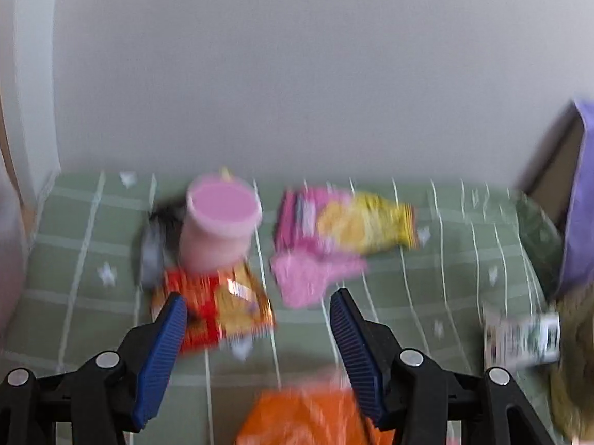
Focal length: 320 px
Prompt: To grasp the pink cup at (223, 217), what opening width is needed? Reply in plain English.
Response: Measured across, the pink cup at (223, 217) comes to 4.4 cm.

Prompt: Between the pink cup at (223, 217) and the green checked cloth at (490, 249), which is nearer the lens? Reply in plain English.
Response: Of the pink cup at (223, 217) and the green checked cloth at (490, 249), the one nearer the lens is the pink cup.

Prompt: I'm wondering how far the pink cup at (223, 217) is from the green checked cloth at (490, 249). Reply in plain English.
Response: The distance from the green checked cloth at (490, 249) to the pink cup at (223, 217) is 30.6 cm.

